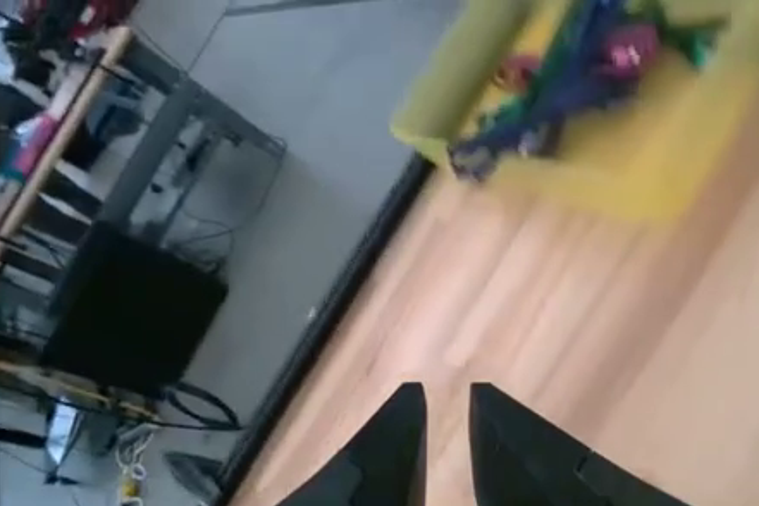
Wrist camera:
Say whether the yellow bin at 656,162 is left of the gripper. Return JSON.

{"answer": false}

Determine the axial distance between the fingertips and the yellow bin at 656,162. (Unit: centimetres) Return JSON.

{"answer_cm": 22.1}

